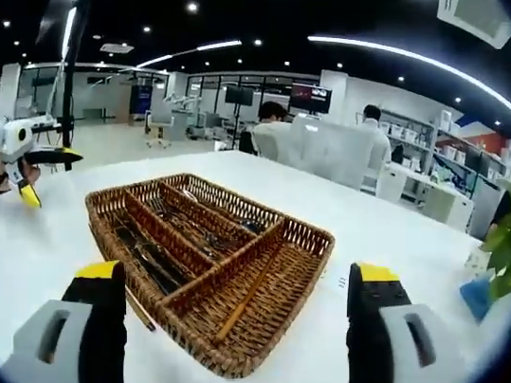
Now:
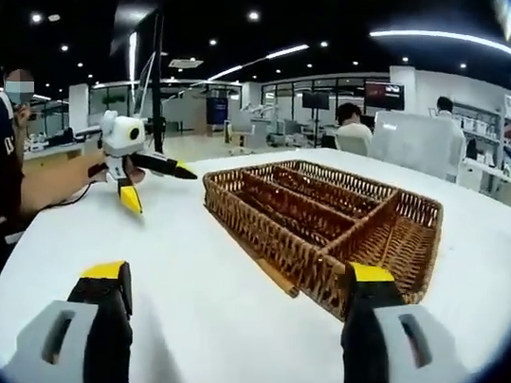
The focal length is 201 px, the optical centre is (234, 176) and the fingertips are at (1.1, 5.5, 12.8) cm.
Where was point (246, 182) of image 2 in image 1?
[128, 201]
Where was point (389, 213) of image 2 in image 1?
[272, 241]
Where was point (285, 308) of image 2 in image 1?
[144, 340]
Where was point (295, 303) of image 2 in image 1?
[152, 337]
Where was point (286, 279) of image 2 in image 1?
[146, 312]
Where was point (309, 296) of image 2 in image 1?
[165, 331]
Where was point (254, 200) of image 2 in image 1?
[134, 221]
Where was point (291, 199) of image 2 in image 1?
[160, 229]
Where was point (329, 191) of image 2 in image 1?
[206, 216]
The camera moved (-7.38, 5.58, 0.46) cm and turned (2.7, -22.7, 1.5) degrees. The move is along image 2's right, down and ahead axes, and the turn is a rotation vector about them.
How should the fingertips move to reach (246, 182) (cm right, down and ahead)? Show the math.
In image 1: (128, 201)
Lens distortion: too large to triangulate
Depth ≈ 37.8 cm
Right of the camera = (x - centre x) × depth / focal length = (246 - 234) × 37.8 / 201 = 2.3 cm
Down from the camera = (y - centre y) × depth / focal length = (182 - 176) × 37.8 / 201 = 1.1 cm
From the fingertips = (right, down, depth) - fingertips = (2.3, 1.1, 37.8) - (1.1, 5.5, 12.8) = (1.2, -4.4, 25.0) cm
Would the fingertips close on that exact spot? no
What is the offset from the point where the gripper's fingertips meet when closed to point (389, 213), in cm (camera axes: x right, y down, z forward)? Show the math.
In image 1: (272, 241)
Lens distortion: too large to triangulate
Depth ≈ 24.5 cm
Right of the camera ≈ 24.5 cm
Down from the camera ≈ 5.9 cm
From the fingertips = (right, down, depth) - fingertips = (24.5, 5.9, 24.5) - (1.1, 5.5, 12.8) = (23.4, 0.4, 11.7) cm
Would the fingertips close on that exact spot? no
